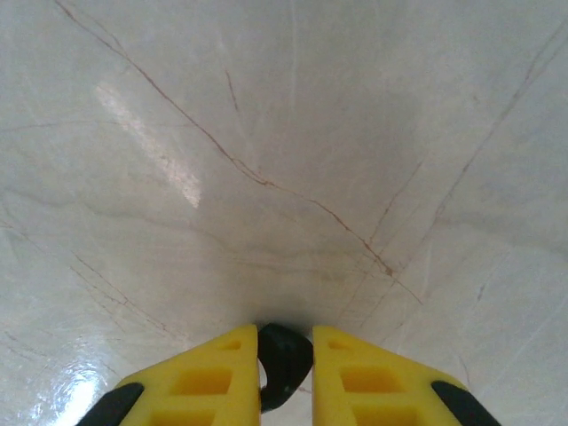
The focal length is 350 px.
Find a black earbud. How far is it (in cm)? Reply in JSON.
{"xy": [286, 366], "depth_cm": 8.7}
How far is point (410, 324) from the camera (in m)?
0.091
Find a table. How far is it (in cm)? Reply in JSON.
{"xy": [293, 133], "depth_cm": 6.4}
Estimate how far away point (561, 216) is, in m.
0.070
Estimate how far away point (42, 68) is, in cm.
6.0
